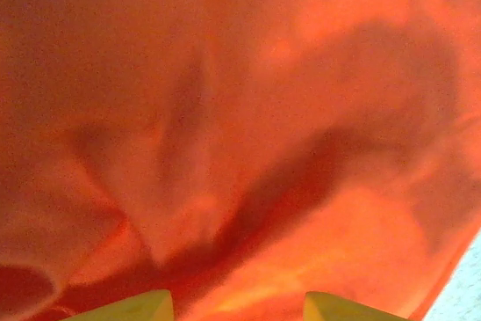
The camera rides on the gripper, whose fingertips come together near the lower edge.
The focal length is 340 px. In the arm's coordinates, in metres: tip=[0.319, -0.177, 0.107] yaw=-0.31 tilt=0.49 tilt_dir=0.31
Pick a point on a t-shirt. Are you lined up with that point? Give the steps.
T-shirt: at (241, 149)
Spot straight below the gripper: (173, 225)
Offset right in the image ≈ 0.039 m
Offset up in the image ≈ 0.035 m
Image right, in the arm's axes = (cos(yaw), sin(yaw)) = (cos(-0.31), sin(-0.31)) = (0.952, -0.305)
Image up, in the arm's axes = (-sin(yaw), cos(yaw)) = (0.305, 0.952)
Move = offset right · image right + offset up · image up = 0.039 · (0.952, -0.305) + 0.035 · (0.305, 0.952) = (0.048, 0.021) m
New position = tip + move = (0.319, -0.177) + (0.048, 0.021) = (0.367, -0.156) m
Length of the move = √(0.048² + 0.021²) = 0.052 m
Lined up (within 0.02 m)? 0.052 ≥ 0.02, so no
